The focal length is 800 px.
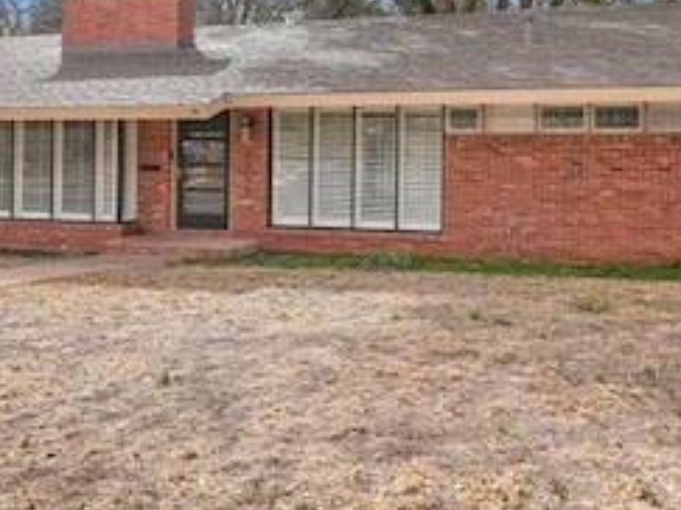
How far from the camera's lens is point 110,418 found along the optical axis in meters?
4.15

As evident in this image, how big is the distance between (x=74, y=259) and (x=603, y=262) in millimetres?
7045

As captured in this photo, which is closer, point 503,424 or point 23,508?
point 23,508

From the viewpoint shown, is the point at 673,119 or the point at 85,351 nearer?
the point at 85,351

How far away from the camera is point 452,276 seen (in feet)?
30.7

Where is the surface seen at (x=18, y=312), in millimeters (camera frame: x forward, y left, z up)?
(6915, 2750, -461)

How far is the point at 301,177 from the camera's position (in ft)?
37.4

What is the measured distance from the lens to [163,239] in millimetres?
11591

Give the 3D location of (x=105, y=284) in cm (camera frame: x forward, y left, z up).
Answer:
(853, 248, -28)

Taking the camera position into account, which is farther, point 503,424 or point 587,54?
point 587,54

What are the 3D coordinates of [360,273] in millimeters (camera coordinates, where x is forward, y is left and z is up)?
(9538, -231, -175)

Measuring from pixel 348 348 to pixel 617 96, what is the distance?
5.52 meters

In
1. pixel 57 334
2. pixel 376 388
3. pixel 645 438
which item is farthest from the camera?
pixel 57 334

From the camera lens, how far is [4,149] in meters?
12.4

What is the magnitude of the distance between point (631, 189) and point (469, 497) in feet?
25.5

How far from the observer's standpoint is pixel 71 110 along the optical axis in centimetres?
1102

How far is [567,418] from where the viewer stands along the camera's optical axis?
4.19 metres

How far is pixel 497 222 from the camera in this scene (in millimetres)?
10575

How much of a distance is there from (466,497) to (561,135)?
7.78 metres

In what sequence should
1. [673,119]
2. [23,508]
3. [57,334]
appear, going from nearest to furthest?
[23,508] → [57,334] → [673,119]

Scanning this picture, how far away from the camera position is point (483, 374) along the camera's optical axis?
5021mm

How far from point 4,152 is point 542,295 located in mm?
8703

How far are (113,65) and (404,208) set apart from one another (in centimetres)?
565
